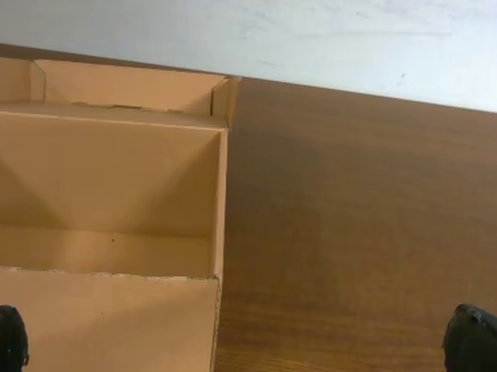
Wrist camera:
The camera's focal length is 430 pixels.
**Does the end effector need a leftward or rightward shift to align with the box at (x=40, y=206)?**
left

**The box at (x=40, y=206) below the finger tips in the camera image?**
no

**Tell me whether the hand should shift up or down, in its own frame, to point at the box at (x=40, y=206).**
down

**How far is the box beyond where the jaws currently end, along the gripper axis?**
212 millimeters

